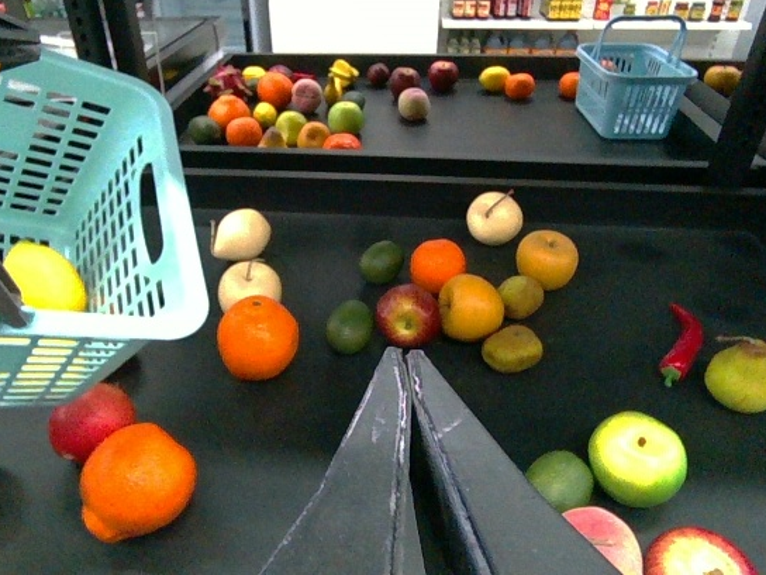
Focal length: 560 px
Input: If a robot wrongly reported which side of the lemon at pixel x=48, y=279 the red chilli is on, what did it report, right or left?
Output: left
Input: Sweeping your eyes left to right across the picture, which one do you see second, the red apple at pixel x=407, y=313 or the lemon?
Output: the red apple
Input: If I add a logo on one half, which half keeps it off the red chilli, left or right?
Output: left
Input: Which side edge of the image is the light blue basket at pixel x=632, y=85 close to, right or left?
Output: right
